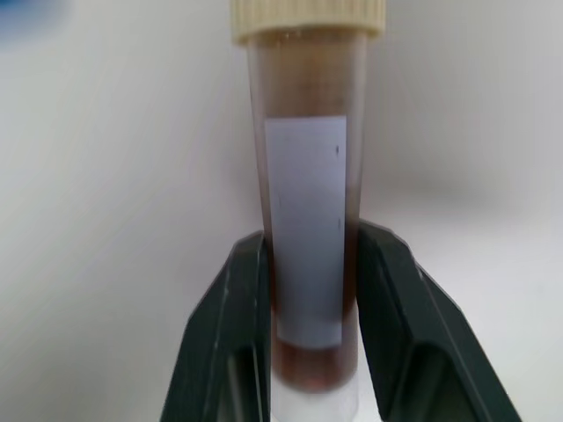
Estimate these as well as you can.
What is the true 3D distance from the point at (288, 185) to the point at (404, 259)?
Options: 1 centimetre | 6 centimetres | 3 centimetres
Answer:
3 centimetres
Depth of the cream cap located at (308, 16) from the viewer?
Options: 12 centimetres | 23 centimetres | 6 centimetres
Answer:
6 centimetres
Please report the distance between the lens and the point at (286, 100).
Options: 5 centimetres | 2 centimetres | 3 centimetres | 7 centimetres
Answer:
7 centimetres
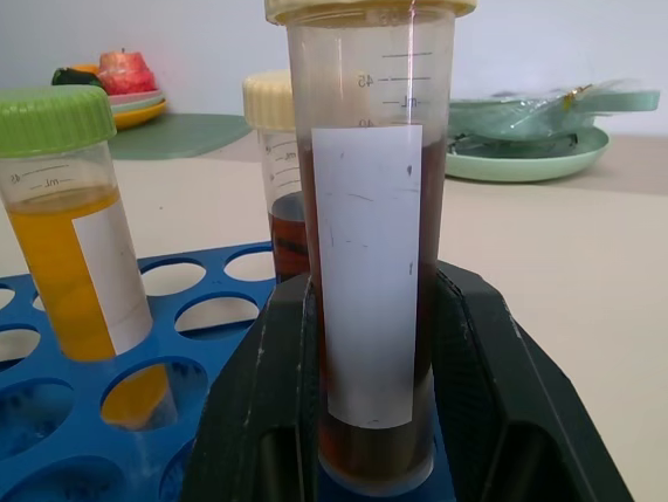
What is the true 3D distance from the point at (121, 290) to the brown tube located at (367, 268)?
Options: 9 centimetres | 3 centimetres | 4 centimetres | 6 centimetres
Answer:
9 centimetres
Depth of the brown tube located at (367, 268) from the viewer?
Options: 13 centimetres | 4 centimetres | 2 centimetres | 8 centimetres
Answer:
8 centimetres
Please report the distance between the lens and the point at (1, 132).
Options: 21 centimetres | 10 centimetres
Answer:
10 centimetres
